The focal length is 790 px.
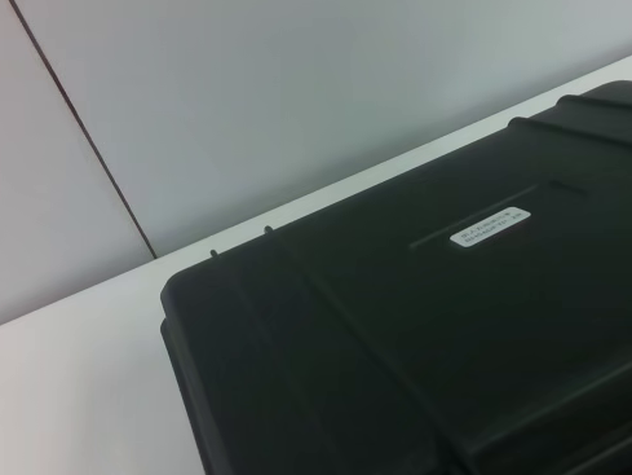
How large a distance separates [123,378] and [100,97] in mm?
168

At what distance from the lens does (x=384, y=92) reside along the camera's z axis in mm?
566

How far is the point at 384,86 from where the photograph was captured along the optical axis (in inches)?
22.10

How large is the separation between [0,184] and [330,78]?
219mm

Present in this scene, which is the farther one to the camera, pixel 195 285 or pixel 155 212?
pixel 155 212

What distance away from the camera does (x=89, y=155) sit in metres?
0.490

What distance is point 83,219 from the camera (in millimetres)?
528

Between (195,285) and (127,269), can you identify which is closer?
(195,285)

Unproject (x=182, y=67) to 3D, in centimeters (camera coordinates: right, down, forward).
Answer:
(-7.9, -10.0, 47.1)

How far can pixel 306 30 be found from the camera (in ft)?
1.616

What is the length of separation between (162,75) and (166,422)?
0.662ft

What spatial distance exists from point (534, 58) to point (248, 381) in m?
0.403

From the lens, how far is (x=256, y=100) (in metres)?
0.517

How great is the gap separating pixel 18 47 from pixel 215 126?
0.448 feet

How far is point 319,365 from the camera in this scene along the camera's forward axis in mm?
329

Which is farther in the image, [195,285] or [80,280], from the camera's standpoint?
[80,280]

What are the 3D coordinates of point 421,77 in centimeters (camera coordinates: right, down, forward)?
(7.6, -11.5, 57.3)

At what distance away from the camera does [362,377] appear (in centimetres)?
31.6

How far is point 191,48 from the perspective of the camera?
18.26 inches

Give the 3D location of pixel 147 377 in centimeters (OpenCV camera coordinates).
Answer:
(-10.2, 8.5, 47.8)

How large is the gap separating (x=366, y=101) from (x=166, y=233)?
0.172m
